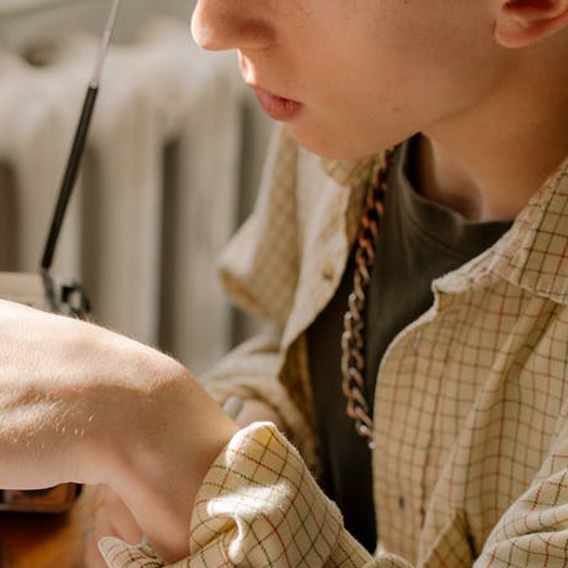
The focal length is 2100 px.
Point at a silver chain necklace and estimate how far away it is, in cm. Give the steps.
Position in the image: (357, 307)
Edges: (368, 443), (388, 154)
Size in the image = sqrt((388 - 368)^2 + (443 - 154)^2) = 290 px
True size ≈ 17.9 cm
Distance = focal length * true size / size in the image = 2100 * 17.9 / 290 = 129.6 cm
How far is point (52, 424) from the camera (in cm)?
100.4
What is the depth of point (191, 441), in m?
1.021
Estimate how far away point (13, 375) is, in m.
1.008
